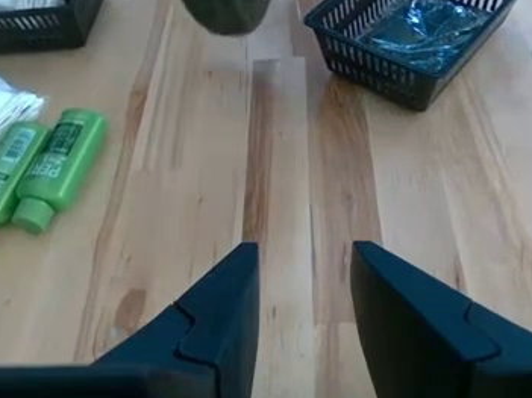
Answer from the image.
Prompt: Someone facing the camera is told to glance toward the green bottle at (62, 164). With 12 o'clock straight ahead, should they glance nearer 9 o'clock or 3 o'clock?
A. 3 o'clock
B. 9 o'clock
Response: A

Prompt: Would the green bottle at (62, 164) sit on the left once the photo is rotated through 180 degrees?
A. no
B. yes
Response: A

